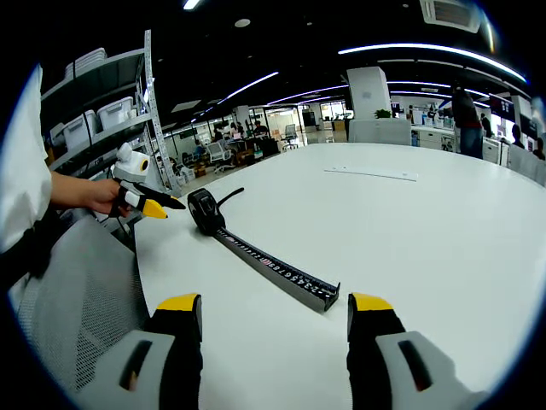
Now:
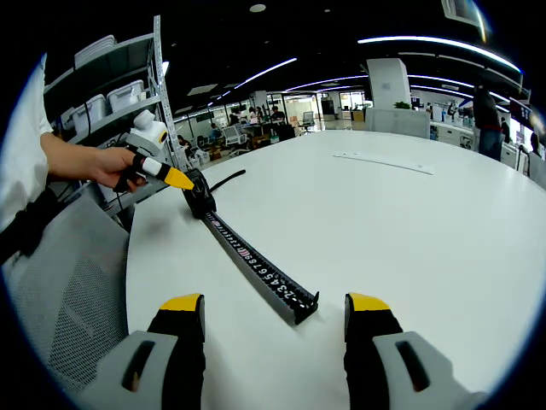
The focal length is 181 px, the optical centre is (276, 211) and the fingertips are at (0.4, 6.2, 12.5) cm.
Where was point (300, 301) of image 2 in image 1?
[326, 292]
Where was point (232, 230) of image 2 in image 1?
[248, 243]
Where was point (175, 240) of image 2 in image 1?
[188, 256]
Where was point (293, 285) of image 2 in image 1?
[317, 281]
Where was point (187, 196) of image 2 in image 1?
[195, 215]
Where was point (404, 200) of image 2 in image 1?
[395, 207]
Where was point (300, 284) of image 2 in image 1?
[322, 279]
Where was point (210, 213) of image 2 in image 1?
[221, 229]
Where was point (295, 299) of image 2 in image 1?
[321, 292]
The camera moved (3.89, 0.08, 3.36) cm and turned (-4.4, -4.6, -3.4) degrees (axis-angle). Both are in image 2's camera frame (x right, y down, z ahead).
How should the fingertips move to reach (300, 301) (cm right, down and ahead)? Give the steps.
In image 1: (326, 292)
Lens distortion: too large to triangulate
Depth ≈ 12.8 cm
Right of the camera ≈ 1.9 cm
Down from the camera ≈ 7.0 cm
From the fingertips = (right, down, depth) - fingertips = (1.9, 7.0, 12.8) - (0.4, 6.2, 12.5) = (1.5, 0.8, 0.3) cm
If I closed now, would that point be between the fingertips? yes
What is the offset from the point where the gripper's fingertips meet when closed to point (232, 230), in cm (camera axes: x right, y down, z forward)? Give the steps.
In image 1: (248, 243)
Lens distortion: small
Without the rotation = (248, 243) rotated by (4.4, 4.6, 3.4) degrees = (262, 227)
Disparity in x = 262 - 232 = 30 px
Pixels from centre = 262 - 276 = -14 px
Depth = (focal length × move right - pixels from centre × move ahead) / disparity = (181 × 3.89 - (-14) × 3.36) / 30 = (704.09 - (-47.04)) / 30 = 751.13 / 30 = 25.0 cm
Right of the camera = (x - centre x) × depth / focal length = (232 - 276) × 25.0 / 181 = -6.1 cm
Down from the camera = (y - centre y) × depth / focal length = (230 - 211) × 25.0 / 181 = 2.6 cm
From the fingertips = (right, down, depth) - fingertips = (-6.1, 2.6, 25.0) - (0.4, 6.2, 12.5) = (-6.5, -3.6, 12.5) cm
If I closed now, would that point be between the fingertips? no
